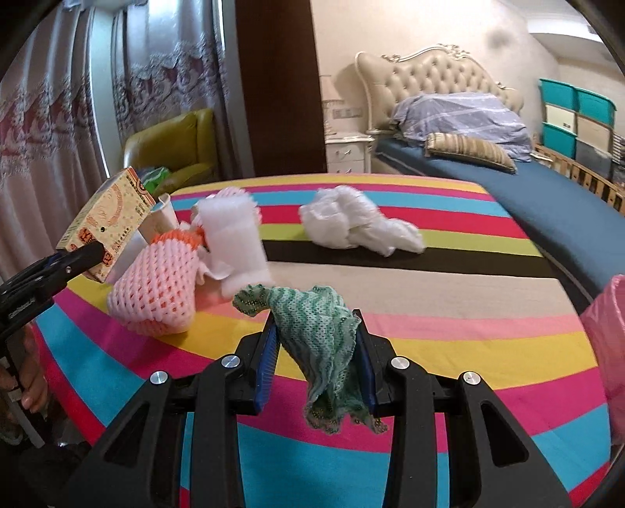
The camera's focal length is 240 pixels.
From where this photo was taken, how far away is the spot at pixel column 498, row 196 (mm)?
719 millimetres
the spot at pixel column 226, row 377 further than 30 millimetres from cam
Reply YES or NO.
YES
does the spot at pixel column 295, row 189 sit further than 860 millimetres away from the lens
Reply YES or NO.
NO
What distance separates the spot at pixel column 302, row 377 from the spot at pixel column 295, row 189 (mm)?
378 millimetres
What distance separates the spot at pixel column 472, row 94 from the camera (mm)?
1320 millimetres
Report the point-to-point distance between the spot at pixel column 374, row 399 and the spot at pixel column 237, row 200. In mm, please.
199 millimetres
